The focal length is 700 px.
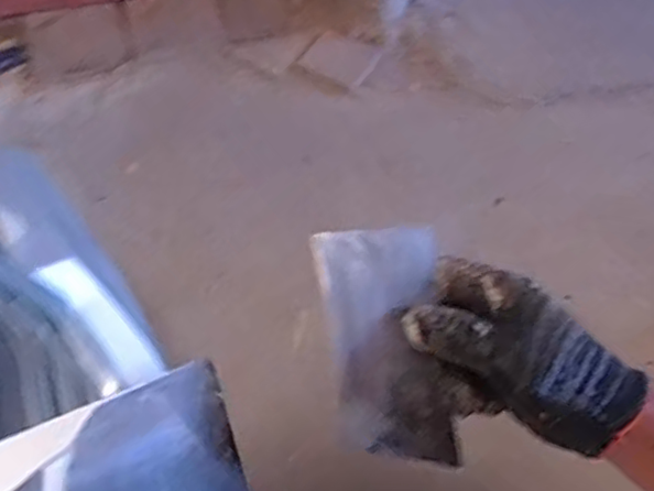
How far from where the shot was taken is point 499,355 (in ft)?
1.18

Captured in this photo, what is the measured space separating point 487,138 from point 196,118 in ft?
2.82

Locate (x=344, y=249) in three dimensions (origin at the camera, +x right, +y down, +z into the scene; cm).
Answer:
(0.9, 0.2, 37.8)

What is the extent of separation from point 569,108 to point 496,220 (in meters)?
0.42

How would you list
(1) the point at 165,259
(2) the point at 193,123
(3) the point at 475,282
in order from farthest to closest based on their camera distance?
(2) the point at 193,123 → (1) the point at 165,259 → (3) the point at 475,282

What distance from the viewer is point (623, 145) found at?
6.891 feet

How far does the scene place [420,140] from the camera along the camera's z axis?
214.4cm

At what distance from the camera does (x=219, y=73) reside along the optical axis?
209.1 centimetres

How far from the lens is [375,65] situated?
217.2cm

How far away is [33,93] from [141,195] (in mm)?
453

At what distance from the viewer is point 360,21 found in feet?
6.99

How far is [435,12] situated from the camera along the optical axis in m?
2.30

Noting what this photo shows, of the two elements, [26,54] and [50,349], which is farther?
[26,54]

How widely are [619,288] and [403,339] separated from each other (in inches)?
66.26

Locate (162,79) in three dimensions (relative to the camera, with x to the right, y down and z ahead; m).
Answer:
(-0.468, -0.471, 1.979)

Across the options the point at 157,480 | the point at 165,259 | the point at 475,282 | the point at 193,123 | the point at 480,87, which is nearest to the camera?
the point at 157,480

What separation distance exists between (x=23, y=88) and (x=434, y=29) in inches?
50.37

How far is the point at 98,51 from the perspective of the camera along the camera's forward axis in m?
2.09

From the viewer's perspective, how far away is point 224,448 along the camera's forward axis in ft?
1.24

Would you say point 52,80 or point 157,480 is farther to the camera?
point 52,80

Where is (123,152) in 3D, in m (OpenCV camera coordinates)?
(-0.561, -0.257, 1.924)

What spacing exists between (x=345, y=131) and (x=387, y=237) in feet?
5.88

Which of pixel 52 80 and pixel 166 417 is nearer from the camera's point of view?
pixel 166 417
